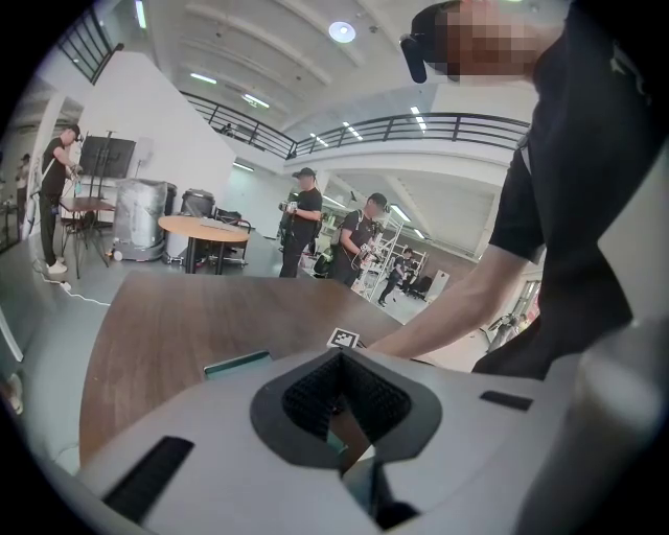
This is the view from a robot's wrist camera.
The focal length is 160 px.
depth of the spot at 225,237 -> 123 cm
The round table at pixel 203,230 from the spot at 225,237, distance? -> 25 cm
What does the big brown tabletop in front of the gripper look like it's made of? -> It looks like wood, or a wood-effect board.
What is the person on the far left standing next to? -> The person is standing next to a small table with thin dark legs.
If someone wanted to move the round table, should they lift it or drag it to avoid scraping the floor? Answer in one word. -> Lift
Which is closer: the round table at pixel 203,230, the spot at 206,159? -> the round table at pixel 203,230
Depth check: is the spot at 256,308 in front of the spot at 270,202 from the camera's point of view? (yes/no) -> yes
